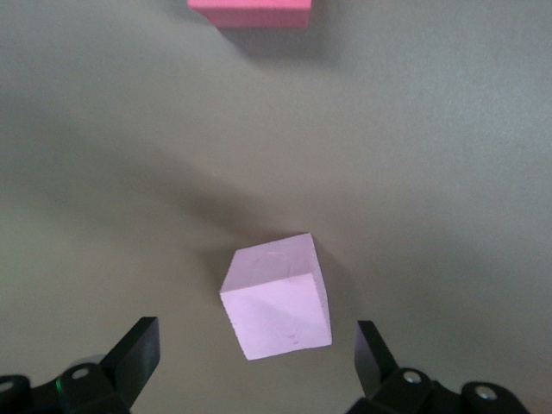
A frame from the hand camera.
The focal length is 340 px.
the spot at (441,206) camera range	25.1 cm
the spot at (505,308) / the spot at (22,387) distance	32.4 cm
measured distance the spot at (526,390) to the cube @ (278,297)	27.3 cm
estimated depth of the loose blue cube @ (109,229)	not visible
